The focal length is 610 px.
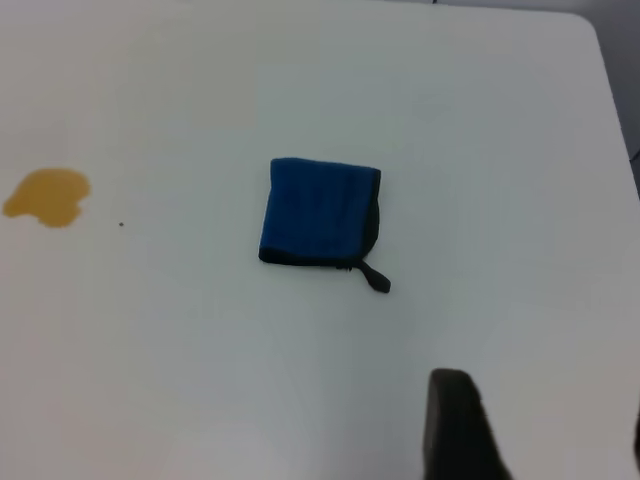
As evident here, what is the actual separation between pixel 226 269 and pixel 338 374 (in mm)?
141

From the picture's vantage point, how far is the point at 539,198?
613mm

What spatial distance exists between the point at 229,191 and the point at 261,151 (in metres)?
0.058

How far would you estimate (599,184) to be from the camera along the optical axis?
62.4 centimetres

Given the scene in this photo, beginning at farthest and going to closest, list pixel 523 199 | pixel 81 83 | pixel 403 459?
1. pixel 81 83
2. pixel 523 199
3. pixel 403 459

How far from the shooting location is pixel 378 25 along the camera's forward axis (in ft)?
2.357

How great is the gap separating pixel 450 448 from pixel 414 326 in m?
0.459

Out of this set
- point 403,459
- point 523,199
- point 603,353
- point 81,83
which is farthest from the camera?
point 81,83

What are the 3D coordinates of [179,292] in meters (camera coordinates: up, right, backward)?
(-0.043, -0.122, -0.552)

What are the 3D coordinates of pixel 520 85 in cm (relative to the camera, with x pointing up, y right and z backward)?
(17.8, 22.9, -68.2)

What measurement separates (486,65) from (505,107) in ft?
0.204

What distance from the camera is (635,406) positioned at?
52.1cm

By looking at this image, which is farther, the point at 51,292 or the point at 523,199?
the point at 523,199

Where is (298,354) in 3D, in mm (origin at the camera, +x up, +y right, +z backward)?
(-95, -14, -529)

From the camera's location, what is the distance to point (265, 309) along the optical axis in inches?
21.53

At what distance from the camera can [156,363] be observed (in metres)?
0.522

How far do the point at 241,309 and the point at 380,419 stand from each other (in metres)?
0.154

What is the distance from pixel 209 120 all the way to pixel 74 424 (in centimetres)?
32.4

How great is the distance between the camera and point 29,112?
2.096 ft

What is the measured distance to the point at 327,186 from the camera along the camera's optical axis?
589 millimetres

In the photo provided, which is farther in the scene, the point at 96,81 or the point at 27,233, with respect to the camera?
the point at 96,81

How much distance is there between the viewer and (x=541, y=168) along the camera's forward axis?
0.630 metres

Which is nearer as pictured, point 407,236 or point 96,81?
point 407,236
